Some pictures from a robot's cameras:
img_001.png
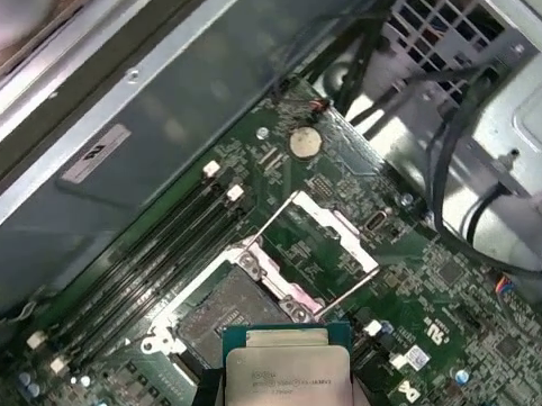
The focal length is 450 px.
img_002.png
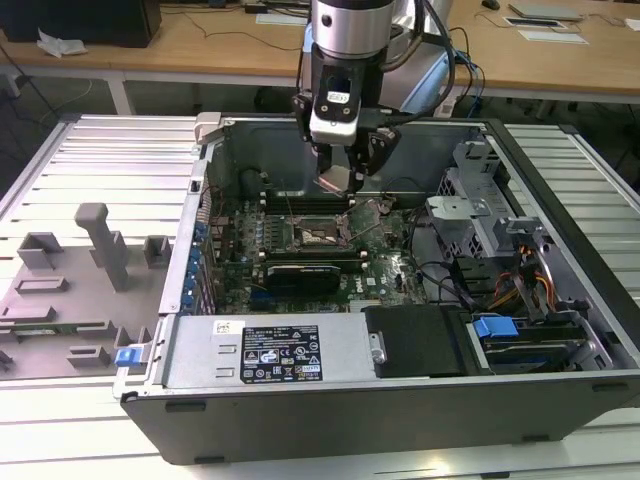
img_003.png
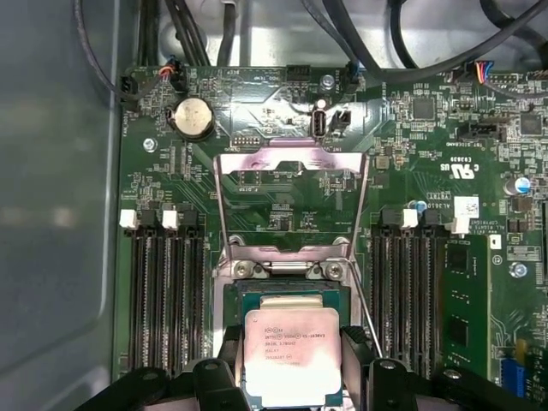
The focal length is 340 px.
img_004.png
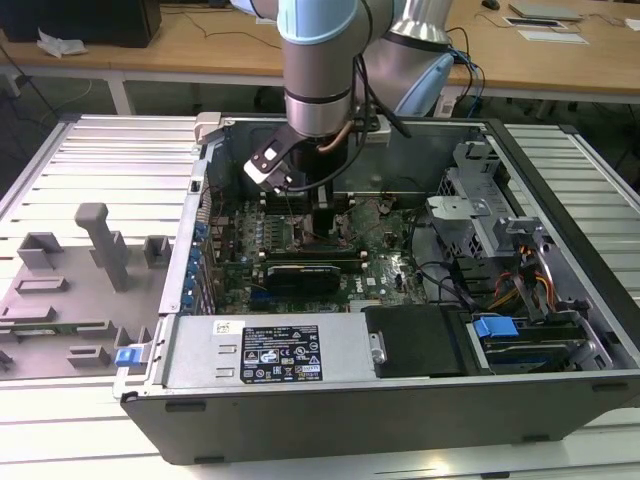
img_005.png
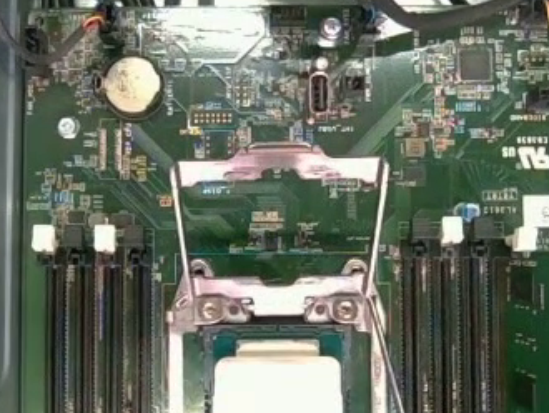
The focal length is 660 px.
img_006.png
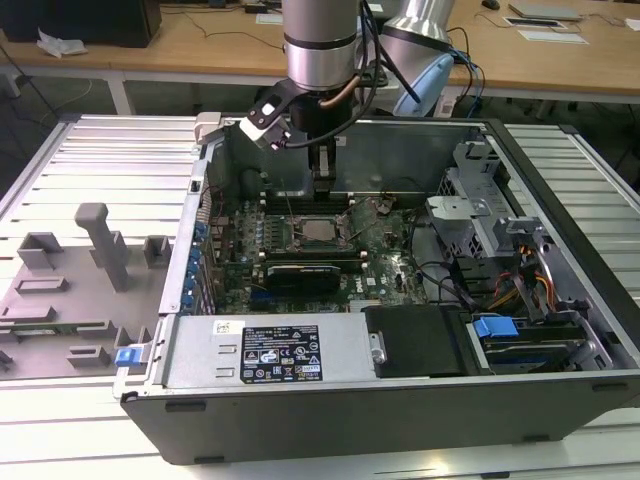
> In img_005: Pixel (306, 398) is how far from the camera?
8.8 inches from the camera.
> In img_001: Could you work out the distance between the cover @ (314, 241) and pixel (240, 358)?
The distance is about 5.5 inches.
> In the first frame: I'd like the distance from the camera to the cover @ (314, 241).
Depth: 11.1 inches.
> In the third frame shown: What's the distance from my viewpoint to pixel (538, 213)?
About 7.0 inches from the camera.
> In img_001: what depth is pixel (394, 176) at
It's about 11.2 inches away.
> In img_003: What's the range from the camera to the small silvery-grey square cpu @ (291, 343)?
Estimated at 6.0 inches.
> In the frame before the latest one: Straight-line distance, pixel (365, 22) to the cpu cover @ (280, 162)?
2.3 inches
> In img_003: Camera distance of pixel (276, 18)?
It's 7.9 inches away.
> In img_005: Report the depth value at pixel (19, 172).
Looks like 9.2 inches.
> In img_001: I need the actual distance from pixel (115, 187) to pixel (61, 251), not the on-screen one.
My estimate is 2.0 inches.
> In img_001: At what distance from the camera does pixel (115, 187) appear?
Somewhere near 8.6 inches.
